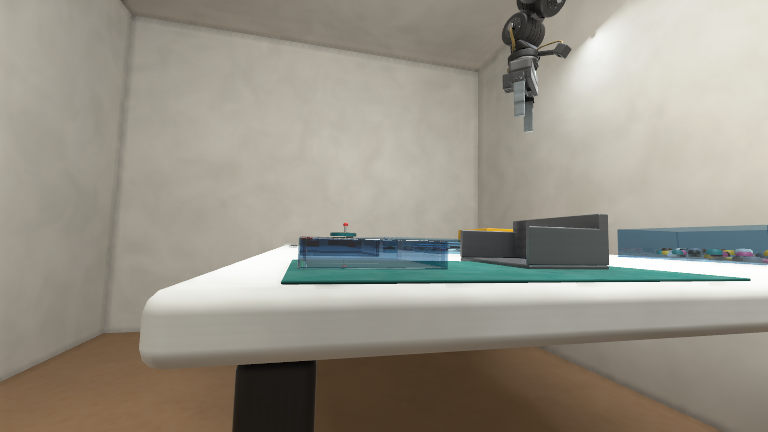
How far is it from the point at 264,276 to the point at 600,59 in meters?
2.46

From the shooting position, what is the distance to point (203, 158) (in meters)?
2.75

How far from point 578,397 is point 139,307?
304.1 cm

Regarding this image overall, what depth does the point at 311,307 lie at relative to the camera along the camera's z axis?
0.21m

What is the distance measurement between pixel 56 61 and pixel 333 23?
184.7 cm

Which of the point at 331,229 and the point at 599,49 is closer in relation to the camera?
the point at 599,49

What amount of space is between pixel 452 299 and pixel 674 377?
1976mm

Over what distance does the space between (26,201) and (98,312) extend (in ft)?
3.47

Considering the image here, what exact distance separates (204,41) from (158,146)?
0.99m

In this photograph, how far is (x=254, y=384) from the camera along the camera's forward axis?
0.22m

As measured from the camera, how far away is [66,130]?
2.02 m

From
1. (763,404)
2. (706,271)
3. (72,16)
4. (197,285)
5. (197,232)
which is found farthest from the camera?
(197,232)

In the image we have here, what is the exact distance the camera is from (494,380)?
5.916ft

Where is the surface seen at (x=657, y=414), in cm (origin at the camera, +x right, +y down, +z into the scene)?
(124.0, 90.0, 147.9)

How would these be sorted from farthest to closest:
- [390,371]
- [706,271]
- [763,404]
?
1. [390,371]
2. [763,404]
3. [706,271]

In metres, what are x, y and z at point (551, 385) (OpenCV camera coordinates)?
(0.903, 0.913, 1.757)

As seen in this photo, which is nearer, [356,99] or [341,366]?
[341,366]

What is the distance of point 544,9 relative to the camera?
2.329 ft

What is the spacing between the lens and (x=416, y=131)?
323.1 centimetres

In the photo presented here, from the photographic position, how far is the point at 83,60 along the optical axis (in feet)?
7.02

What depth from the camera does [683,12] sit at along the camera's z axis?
156.4 cm

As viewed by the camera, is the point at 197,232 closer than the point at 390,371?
No

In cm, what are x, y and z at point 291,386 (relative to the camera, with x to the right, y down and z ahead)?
(-6.4, 11.8, 22.6)
